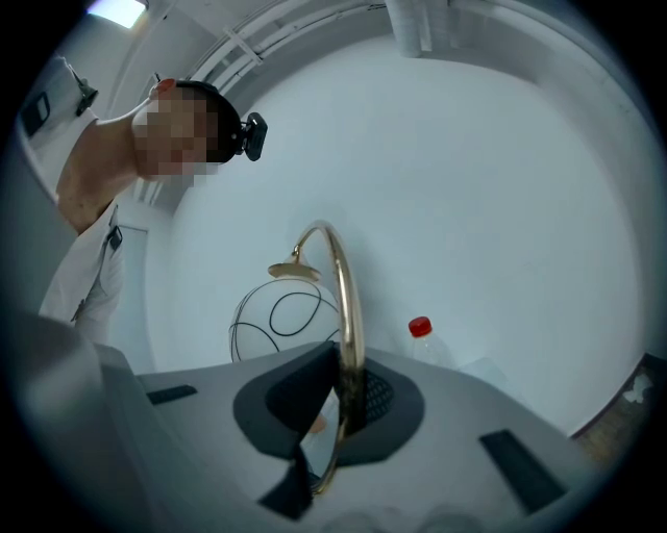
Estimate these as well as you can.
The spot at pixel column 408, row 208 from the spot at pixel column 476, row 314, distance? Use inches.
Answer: 12.8 inches
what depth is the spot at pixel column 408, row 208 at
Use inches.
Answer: 15.2 inches
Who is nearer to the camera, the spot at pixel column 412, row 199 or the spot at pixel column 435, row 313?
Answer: the spot at pixel column 435, row 313
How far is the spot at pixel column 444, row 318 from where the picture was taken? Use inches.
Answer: 12.7 inches
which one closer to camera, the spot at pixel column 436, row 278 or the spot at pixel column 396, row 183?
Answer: the spot at pixel column 436, row 278
